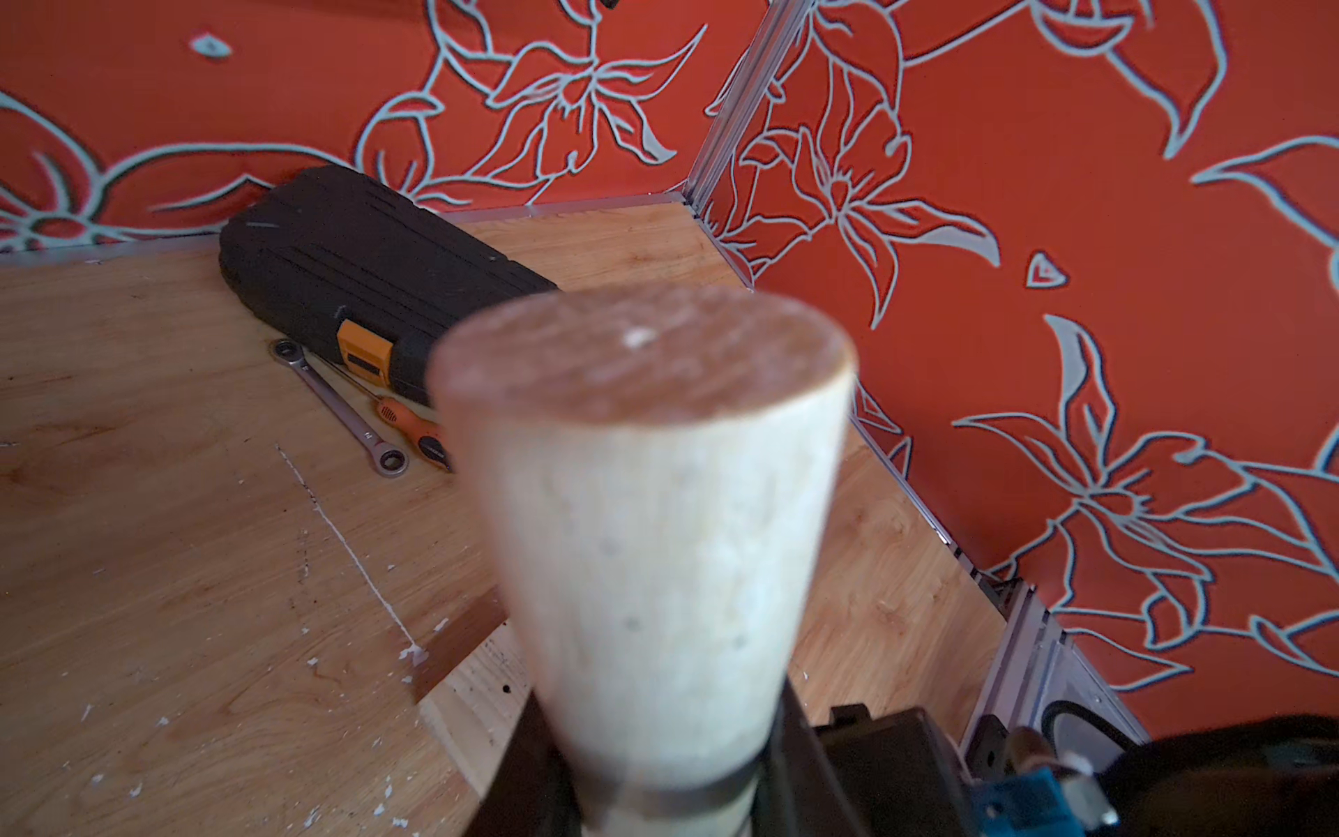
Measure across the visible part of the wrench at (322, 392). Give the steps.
Real span ≈ 14.3 cm
Edges: (274, 342), (402, 474)
Span in the image = √((402 - 274)² + (474 - 342)²) = 184 px
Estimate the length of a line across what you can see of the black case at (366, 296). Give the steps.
Real span ≈ 14.3 cm
Edges: (330, 361), (418, 208)
Span in the image = √((418 - 330)² + (361 - 208)²) = 177 px
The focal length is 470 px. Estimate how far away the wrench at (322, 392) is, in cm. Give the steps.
Distance from the camera = focal length · real span / span in the image = 470 · 14.3 / 184 = 36.5 cm
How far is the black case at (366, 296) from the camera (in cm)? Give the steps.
Distance from the camera = focal length · real span / span in the image = 470 · 14.3 / 177 = 38.0 cm
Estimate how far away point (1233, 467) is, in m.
0.463
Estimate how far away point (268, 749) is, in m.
0.264
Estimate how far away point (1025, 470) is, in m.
0.595
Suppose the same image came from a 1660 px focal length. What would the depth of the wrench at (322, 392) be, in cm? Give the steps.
Distance from the camera = focal length · real span / span in the image = 1660 · 14.3 / 184 = 129.0 cm
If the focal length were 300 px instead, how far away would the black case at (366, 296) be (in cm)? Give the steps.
Distance from the camera = focal length · real span / span in the image = 300 · 14.3 / 177 = 24.2 cm
